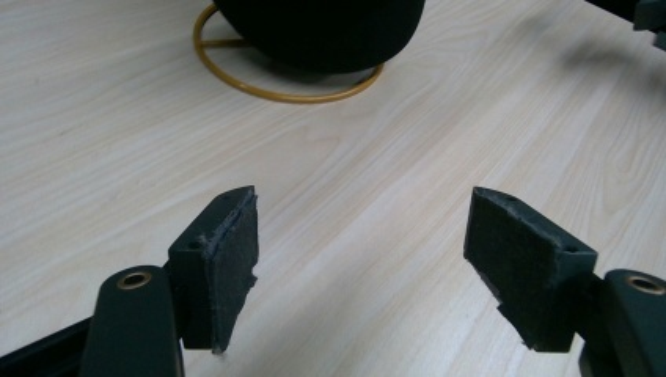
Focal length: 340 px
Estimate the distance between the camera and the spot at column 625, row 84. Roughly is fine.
Approx. 14 in
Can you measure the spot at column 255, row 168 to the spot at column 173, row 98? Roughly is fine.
Approx. 3 in
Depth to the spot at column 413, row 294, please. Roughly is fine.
Approx. 7 in
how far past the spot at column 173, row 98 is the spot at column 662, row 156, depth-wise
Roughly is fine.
Approx. 2 in
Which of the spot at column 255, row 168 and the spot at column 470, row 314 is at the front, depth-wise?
The spot at column 470, row 314
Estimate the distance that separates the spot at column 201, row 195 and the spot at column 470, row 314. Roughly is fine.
Approx. 6 in
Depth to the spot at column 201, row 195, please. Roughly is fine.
Approx. 8 in
